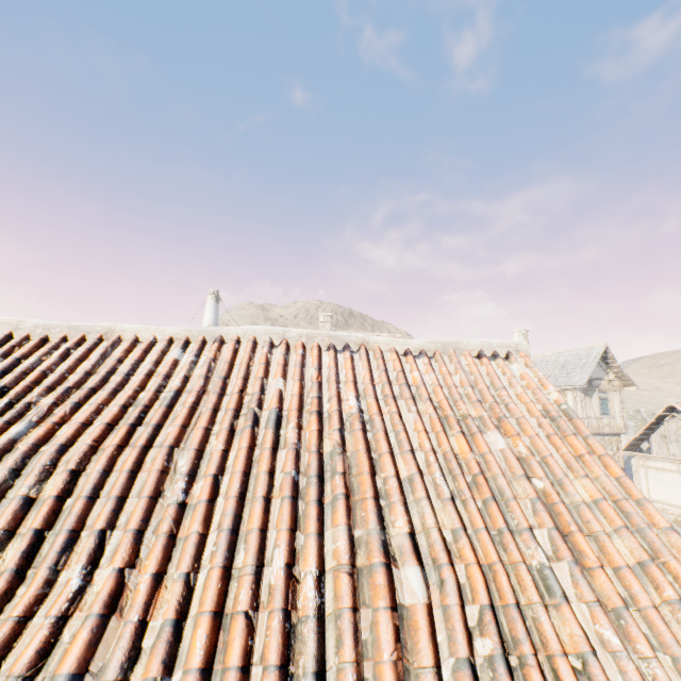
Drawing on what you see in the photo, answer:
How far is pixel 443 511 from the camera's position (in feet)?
8.12

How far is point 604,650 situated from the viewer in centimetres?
188

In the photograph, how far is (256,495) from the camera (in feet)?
7.91

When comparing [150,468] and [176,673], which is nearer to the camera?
[176,673]

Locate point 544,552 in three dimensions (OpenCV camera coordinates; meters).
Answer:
(1.37, 1.42, 2.29)

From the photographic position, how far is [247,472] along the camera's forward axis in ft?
8.43

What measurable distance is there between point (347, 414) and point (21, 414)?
275 cm

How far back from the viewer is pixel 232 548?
212cm

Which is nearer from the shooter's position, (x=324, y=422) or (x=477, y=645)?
(x=477, y=645)

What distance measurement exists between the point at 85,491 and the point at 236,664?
58.8 inches

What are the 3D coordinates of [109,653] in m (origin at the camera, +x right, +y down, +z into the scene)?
(-1.16, 1.57, 1.71)

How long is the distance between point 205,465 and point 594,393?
27776mm

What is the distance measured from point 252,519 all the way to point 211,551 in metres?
0.29

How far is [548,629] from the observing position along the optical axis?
1.90m

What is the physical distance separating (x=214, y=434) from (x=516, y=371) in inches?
132

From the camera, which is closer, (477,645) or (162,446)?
(477,645)

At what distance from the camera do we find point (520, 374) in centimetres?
395

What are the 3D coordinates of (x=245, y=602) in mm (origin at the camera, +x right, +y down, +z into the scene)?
(-524, 1442, 1872)

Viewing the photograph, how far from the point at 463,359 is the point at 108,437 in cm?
370

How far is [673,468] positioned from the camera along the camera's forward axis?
17922 mm

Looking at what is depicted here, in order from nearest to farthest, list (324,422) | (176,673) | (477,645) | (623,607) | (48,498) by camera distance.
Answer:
(176,673) < (477,645) < (623,607) < (48,498) < (324,422)

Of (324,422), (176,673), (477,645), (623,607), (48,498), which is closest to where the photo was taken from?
(176,673)

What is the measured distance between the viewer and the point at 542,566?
2.19 m
